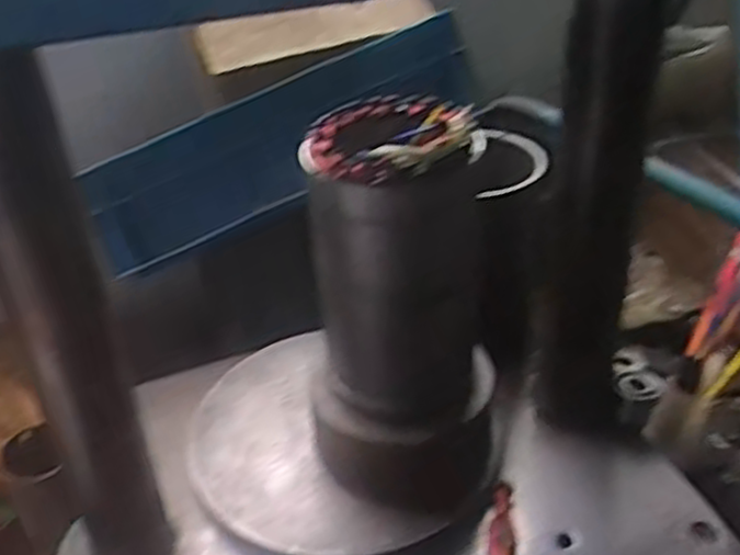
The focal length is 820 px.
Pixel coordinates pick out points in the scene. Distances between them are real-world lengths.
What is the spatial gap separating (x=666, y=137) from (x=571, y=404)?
712 millimetres

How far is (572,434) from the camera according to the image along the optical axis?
0.720 m

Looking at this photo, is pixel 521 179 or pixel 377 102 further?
pixel 521 179

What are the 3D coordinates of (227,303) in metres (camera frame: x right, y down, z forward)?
(-0.188, 0.034, 1.071)

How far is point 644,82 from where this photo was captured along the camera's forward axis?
22.69 inches

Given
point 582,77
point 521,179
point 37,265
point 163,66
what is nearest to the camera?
point 37,265

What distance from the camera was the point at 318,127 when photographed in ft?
1.890

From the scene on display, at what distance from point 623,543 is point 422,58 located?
517 mm

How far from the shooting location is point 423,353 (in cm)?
61.2

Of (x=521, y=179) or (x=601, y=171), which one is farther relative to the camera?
(x=521, y=179)

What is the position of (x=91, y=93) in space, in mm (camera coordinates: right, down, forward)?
(-359, -237, 1036)

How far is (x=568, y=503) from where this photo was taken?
66.7cm

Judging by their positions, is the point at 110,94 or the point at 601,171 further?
the point at 110,94

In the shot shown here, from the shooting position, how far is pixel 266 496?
662 millimetres

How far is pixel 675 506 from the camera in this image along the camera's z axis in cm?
66.6

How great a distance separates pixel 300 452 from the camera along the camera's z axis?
689 mm

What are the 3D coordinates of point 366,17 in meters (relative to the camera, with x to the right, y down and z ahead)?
(-0.004, -0.279, 0.878)

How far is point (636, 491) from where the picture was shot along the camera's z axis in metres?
0.680

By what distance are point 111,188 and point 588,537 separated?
549 millimetres

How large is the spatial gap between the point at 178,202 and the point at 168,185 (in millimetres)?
20

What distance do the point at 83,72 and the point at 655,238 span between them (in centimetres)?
87.4

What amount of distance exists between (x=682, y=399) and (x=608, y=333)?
158mm

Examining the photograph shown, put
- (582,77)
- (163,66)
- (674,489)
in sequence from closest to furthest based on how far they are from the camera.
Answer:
(582,77), (674,489), (163,66)
